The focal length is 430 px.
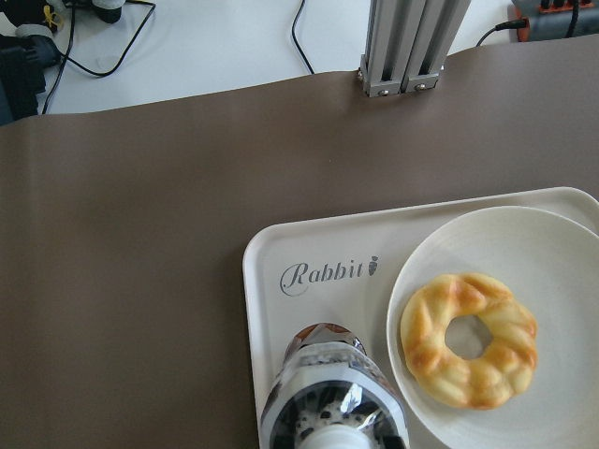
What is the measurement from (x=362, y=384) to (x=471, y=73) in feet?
1.078

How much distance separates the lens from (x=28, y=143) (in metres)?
0.427

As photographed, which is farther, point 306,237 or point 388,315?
point 306,237

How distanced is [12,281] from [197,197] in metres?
0.190

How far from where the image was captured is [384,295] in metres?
0.373

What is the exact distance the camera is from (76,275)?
40.1 cm

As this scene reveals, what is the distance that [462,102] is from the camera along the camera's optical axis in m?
0.396

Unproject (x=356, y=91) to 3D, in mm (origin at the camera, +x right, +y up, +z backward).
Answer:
(52, 124, -406)

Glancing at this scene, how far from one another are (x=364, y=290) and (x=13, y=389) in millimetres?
327

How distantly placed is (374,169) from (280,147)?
9.0 cm

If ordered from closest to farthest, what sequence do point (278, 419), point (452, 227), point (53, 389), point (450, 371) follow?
point (278, 419) < point (450, 371) < point (452, 227) < point (53, 389)

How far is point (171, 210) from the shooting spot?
0.404 m

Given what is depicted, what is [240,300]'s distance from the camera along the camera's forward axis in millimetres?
384

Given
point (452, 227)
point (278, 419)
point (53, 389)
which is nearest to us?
point (278, 419)

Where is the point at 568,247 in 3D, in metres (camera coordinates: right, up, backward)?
(0.216, -0.020, -0.348)

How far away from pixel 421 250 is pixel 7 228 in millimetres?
385

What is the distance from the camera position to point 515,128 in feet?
1.272

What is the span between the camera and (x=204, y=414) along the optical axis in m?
0.370

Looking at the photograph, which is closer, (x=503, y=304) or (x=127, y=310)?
(x=503, y=304)

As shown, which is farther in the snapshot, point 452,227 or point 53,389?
point 53,389

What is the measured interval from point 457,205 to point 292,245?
0.148 metres

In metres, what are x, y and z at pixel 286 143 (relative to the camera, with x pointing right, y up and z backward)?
(-0.013, 0.074, -0.405)

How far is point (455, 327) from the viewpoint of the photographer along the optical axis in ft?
1.165
